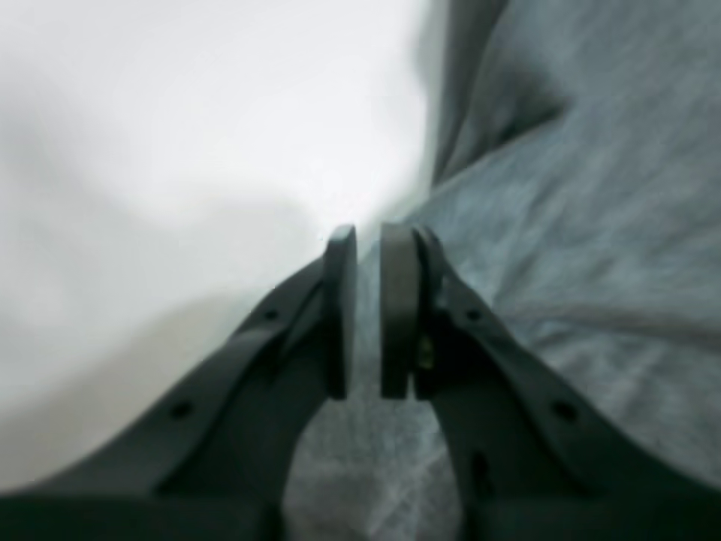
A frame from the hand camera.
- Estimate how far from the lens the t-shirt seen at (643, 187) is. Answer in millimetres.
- 149 millimetres
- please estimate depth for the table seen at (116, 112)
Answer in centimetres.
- 18.1 centimetres
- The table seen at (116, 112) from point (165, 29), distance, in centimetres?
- 4.1 centimetres
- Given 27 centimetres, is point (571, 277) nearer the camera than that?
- yes
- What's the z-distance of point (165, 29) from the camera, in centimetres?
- 17.8 centimetres
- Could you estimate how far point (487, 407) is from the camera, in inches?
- 2.9 inches
